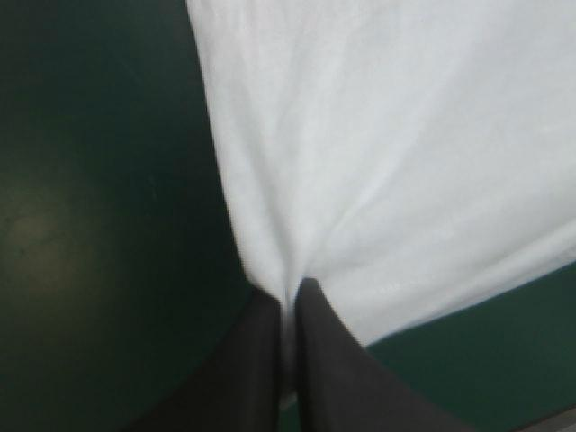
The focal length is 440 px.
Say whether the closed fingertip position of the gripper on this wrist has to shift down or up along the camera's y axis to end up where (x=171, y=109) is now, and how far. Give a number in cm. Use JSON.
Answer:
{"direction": "up", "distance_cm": 6.5}

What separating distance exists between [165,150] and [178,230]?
0.03 m

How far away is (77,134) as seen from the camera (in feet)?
0.57

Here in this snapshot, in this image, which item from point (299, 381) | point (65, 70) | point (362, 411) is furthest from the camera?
point (65, 70)

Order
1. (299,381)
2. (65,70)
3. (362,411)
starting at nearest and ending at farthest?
(362,411) → (299,381) → (65,70)

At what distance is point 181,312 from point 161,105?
0.09 metres

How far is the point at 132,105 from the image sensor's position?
17.5cm

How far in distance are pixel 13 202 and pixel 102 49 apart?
6.8 cm

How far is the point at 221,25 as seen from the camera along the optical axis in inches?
6.64

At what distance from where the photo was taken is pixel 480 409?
0.21m

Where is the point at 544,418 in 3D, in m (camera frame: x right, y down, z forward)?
(0.121, 0.105, 0.210)

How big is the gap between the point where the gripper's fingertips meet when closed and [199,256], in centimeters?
7.3

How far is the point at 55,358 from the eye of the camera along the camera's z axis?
0.18m

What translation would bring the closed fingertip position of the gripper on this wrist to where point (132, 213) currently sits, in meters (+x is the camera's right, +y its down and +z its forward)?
(-0.062, -0.024, 0.059)

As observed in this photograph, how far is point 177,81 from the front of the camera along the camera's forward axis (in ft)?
0.57

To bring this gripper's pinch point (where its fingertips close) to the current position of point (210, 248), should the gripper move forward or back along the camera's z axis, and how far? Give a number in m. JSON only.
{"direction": "forward", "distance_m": 0.063}

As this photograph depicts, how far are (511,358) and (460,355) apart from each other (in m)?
0.03

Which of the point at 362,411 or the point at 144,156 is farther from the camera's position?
the point at 144,156

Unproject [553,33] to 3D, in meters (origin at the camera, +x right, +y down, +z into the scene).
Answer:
(0.113, -0.068, 0.190)

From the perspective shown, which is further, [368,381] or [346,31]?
[346,31]

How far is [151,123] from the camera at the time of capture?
6.97 inches

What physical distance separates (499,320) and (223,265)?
126mm

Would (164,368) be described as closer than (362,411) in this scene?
No

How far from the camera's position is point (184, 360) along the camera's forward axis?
7.38 inches

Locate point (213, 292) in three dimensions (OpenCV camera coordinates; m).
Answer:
(-0.029, 0.041, 0.186)

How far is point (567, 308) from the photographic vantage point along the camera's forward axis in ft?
0.67

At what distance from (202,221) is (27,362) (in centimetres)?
8.9
